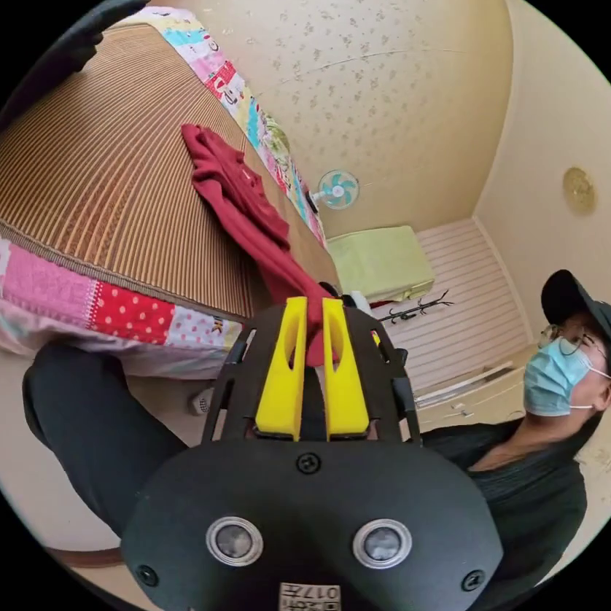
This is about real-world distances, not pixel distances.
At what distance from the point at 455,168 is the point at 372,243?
186.8 cm

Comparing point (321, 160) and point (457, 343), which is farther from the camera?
point (457, 343)

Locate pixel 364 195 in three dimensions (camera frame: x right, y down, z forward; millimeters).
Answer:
(828, -1587, 2620)

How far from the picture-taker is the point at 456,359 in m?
2.895

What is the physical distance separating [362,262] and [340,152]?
1.758m

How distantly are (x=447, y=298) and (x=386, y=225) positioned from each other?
1714 mm

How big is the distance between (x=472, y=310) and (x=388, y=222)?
2.199 metres

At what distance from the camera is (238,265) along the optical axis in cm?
56.6

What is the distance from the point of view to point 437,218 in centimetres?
318.0

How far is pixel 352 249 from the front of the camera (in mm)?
3321

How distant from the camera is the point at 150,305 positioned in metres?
0.292

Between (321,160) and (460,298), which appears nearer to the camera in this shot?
(321,160)

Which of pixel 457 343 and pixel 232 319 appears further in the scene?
pixel 457 343

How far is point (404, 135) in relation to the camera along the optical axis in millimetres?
1766

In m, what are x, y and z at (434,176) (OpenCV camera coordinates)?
(1.903, -1.922, 2.313)

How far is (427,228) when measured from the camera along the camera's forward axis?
3463 mm

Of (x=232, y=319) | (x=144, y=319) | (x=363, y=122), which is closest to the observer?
(x=144, y=319)

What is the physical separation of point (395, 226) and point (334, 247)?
47.38 inches

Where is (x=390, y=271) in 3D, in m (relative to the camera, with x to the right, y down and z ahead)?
(1.385, -0.554, 3.147)

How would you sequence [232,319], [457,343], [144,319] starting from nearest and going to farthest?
[144,319] → [232,319] → [457,343]

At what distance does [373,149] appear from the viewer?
6.427 ft

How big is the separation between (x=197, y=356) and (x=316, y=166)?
2479 millimetres

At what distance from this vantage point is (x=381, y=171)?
2262 mm
